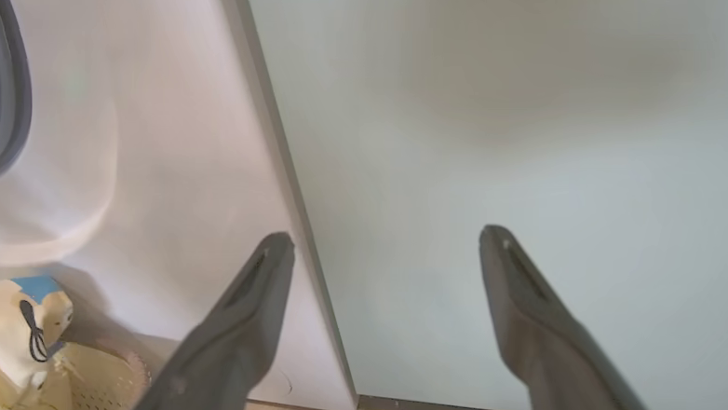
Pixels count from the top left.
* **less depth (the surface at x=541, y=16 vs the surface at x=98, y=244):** the surface at x=541, y=16
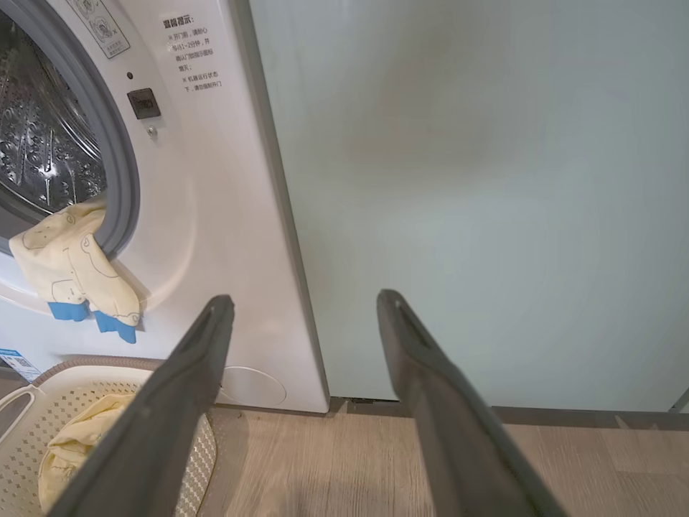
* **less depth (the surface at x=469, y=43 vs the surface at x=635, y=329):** the surface at x=469, y=43
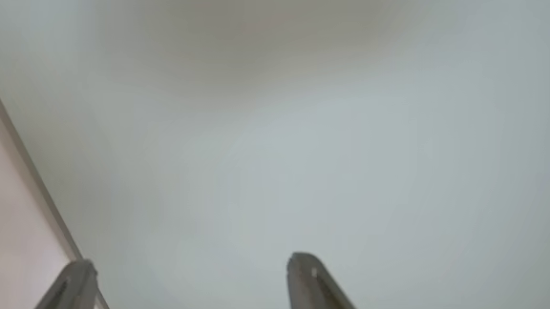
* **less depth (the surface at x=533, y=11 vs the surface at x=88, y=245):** the surface at x=533, y=11
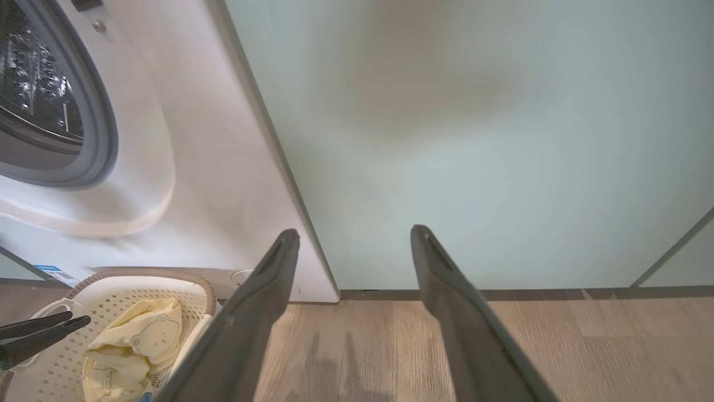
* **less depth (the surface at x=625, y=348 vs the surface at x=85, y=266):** the surface at x=625, y=348
